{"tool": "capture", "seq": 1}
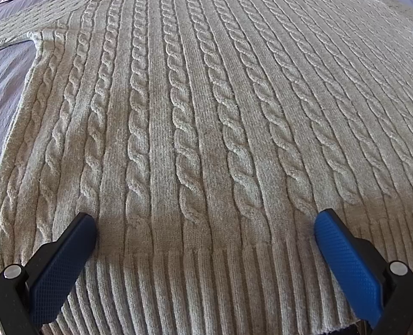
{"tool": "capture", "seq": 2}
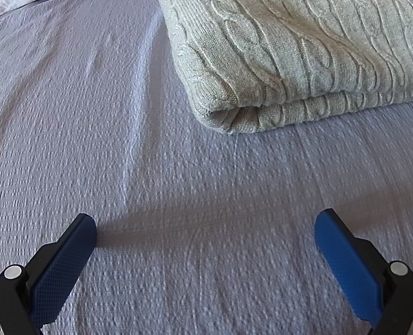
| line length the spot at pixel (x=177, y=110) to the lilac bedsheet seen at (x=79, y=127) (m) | 0.062 |
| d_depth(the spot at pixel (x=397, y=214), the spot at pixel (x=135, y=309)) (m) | 0.023 |
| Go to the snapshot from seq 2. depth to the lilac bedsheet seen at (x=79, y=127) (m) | 0.146 |
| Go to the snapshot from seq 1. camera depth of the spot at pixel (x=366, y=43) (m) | 0.188 |
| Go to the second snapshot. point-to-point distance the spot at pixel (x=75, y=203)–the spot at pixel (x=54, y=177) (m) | 0.022 |
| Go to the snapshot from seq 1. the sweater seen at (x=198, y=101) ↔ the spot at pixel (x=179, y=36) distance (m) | 0.075 |
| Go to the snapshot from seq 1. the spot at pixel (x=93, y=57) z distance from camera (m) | 0.170 |
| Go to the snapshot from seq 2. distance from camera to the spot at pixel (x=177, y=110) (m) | 0.154 |
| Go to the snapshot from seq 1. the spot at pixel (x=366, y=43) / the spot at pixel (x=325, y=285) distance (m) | 0.211 |
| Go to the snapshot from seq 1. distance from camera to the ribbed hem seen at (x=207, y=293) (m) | 0.095 |
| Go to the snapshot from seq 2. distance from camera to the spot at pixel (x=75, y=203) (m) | 0.124 |
